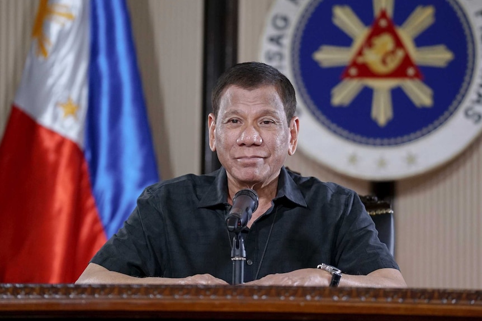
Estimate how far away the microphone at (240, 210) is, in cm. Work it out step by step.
Opposite edges: (250, 188), (233, 232)
Actual size parallel to the image plane ≈ 8.4 cm
Size in pixels = √((250 − 233)² + (232 − 188)²) = 47 px
Focal length ≈ 2860 px
Depth = focal length × actual size ÷ size in pixels = 2860 × 8.4 ÷ 47 = 511.1 cm
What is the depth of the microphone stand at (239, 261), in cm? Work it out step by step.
Opposite edges: (237, 233), (239, 284)
Actual size parallel to the image plane ≈ 9.2 cm
Size in pixels = √((239 − 237)² + (284 − 233)²) = 51 px
Depth = focal length × actual size ÷ size in pixels = 2860 × 9.2 ÷ 51 = 515.9 cm
